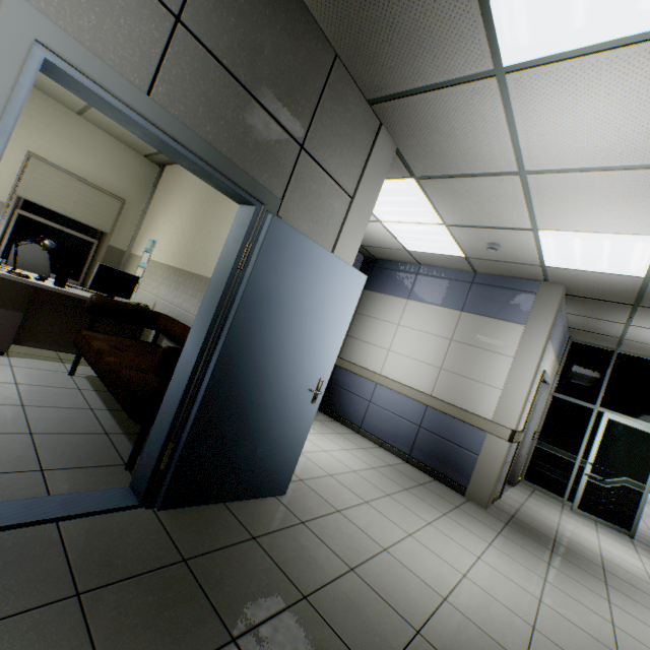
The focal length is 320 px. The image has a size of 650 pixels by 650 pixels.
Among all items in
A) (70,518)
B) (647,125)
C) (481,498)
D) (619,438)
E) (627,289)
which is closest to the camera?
(70,518)

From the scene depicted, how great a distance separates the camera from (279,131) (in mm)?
2113

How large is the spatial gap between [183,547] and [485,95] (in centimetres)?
338

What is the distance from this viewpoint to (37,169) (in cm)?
487

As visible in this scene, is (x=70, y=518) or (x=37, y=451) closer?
(x=70, y=518)

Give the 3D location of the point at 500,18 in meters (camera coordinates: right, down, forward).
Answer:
(0.91, -1.59, 1.69)

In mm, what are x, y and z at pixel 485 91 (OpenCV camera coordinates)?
(1051, -1521, 2121)

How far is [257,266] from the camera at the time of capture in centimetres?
212

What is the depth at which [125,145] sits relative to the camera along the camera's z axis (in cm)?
562

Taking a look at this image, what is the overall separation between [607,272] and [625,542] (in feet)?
15.7

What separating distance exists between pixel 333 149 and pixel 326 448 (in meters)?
3.62

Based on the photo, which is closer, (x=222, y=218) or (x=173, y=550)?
(x=173, y=550)

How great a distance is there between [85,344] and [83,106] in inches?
147

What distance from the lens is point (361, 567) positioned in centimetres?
229

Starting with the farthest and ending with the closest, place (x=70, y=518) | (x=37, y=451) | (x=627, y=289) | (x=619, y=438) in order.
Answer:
(x=619, y=438)
(x=627, y=289)
(x=37, y=451)
(x=70, y=518)

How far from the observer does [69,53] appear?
4.30 feet

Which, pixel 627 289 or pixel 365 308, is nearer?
pixel 627 289

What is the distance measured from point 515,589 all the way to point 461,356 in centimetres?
301

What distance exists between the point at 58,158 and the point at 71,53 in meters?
5.09

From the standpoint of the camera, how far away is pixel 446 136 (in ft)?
8.65

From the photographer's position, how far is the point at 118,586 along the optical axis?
59.5 inches

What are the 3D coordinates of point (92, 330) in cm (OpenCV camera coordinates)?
(-265, 6, 371)

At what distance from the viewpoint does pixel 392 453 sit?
5398 mm
